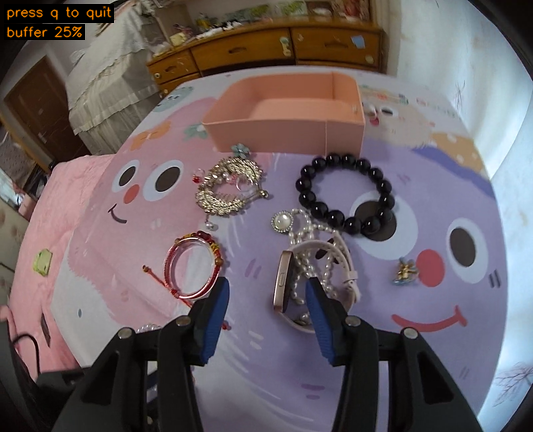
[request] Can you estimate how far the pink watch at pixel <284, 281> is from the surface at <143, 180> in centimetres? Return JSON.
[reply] {"answer_cm": 25.4}
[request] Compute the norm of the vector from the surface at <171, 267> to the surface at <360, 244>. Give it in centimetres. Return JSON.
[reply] {"answer_cm": 17.5}
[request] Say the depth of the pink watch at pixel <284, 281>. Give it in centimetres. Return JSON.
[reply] {"answer_cm": 13.3}
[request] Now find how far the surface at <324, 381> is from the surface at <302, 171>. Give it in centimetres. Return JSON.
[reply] {"answer_cm": 18.0}
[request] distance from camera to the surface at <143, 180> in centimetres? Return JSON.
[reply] {"answer_cm": 25.7}
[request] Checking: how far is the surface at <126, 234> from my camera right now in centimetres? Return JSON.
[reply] {"answer_cm": 21.8}
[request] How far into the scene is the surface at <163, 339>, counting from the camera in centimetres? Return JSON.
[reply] {"answer_cm": 6.1}
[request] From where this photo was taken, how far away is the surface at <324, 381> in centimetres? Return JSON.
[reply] {"answer_cm": 11.6}
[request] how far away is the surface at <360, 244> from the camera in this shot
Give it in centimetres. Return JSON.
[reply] {"answer_cm": 15.6}
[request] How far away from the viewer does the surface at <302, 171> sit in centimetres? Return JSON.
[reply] {"answer_cm": 18.6}
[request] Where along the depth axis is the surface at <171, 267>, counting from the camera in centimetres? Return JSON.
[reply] {"answer_cm": 18.3}
